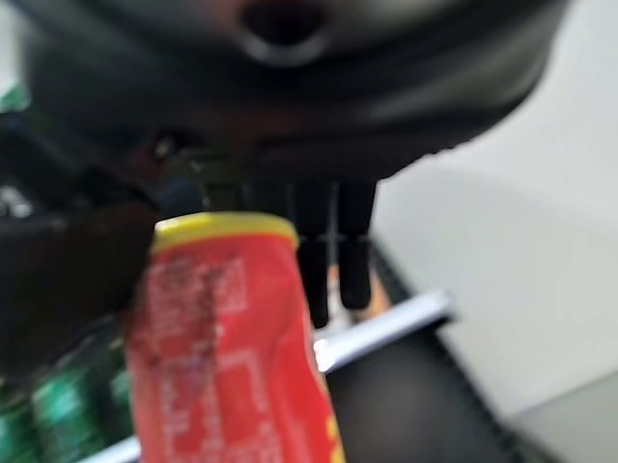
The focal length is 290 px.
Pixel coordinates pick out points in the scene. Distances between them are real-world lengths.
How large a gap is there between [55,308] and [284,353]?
55 mm

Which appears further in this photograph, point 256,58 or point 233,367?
point 233,367

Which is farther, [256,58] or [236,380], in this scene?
[236,380]

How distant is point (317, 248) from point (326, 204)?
0.064 feet

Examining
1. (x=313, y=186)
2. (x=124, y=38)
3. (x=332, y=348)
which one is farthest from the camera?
(x=332, y=348)

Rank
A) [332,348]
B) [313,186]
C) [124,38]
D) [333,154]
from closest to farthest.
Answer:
[124,38]
[333,154]
[313,186]
[332,348]

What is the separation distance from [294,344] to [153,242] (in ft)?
0.154

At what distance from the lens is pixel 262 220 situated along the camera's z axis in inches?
3.11

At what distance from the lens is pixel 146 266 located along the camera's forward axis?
0.265 feet

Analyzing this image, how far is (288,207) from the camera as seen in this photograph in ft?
0.341

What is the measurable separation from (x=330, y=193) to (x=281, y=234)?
0.108 ft

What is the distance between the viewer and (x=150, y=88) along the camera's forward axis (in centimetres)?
4.7

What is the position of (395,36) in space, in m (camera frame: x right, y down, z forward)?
(0.013, -0.030, 0.042)

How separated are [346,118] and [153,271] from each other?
2.47 inches

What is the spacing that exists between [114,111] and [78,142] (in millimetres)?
19

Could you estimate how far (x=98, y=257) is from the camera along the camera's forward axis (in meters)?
0.070

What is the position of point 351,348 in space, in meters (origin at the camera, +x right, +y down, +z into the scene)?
(0.055, 0.132, 0.357)

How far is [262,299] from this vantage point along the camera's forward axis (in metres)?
0.076

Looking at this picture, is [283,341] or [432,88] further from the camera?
[283,341]

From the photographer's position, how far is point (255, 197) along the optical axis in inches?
3.96

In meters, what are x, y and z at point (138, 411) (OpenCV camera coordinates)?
(-0.046, 0.046, 0.079)

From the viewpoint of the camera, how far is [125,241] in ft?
0.240

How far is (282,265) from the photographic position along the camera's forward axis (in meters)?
0.082
